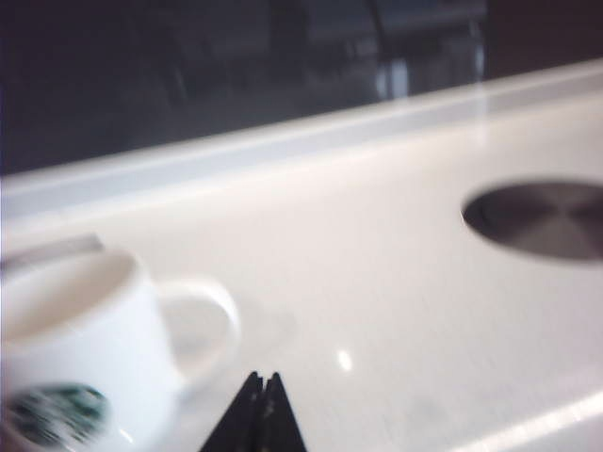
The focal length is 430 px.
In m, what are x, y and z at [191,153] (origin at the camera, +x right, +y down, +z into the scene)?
(-0.152, -0.095, 0.567)

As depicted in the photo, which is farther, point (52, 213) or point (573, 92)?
point (573, 92)

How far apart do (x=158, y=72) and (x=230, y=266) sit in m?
0.293

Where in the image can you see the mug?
(79,347)

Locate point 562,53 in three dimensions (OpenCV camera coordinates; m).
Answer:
(0.406, -0.273, 0.684)

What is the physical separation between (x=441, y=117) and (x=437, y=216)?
279 mm

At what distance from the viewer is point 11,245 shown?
19.57 inches

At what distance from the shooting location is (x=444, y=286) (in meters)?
0.314

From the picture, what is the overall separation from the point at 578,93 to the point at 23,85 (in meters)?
0.801

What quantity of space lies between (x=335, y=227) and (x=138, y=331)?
0.252 m

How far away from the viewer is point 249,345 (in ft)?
0.932

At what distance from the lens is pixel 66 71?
0.505 metres

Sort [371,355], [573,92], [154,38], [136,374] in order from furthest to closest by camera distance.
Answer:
[573,92] > [154,38] > [371,355] > [136,374]

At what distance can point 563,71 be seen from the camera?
696 mm

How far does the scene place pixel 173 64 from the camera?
534 millimetres

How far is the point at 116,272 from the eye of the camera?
0.227 metres

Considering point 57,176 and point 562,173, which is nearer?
point 562,173

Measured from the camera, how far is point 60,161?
540 mm
